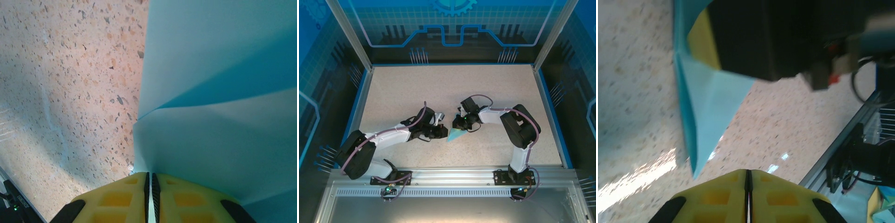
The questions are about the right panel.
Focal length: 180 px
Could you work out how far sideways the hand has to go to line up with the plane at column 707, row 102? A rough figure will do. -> Left: 0.04 meters
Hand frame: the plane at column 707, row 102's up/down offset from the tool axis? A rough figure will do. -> Up: 0.01 meters
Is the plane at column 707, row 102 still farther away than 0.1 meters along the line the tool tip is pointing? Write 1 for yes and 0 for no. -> 0
